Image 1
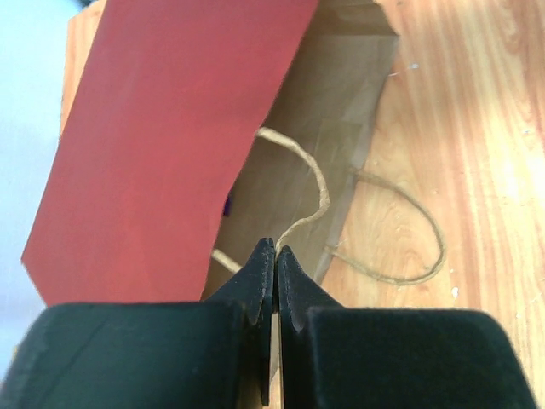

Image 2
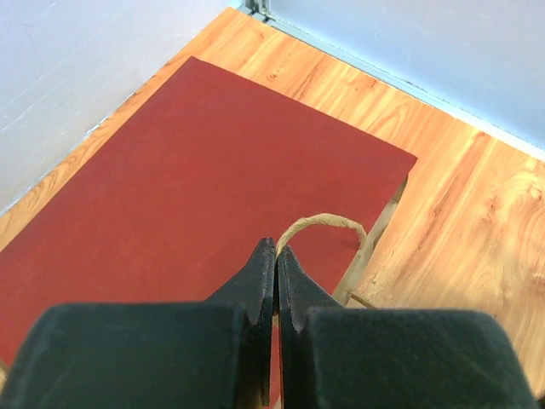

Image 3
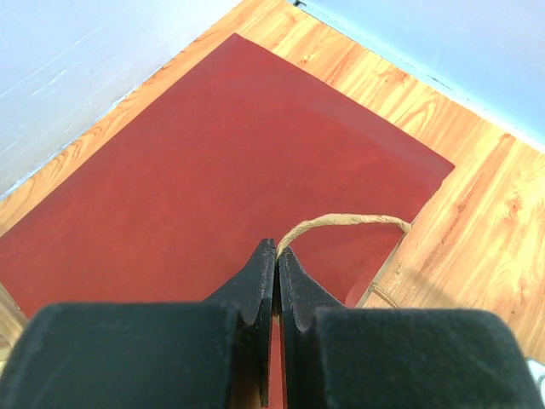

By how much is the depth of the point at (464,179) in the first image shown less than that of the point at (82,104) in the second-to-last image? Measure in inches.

6.8 in.

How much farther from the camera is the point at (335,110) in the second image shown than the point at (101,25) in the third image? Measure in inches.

4.1 in.

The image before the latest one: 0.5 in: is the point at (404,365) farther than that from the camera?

Yes.

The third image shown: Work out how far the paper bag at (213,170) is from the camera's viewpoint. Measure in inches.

16.0 in.

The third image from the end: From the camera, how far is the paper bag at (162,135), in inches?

8.6 in.

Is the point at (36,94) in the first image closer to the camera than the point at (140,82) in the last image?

No.

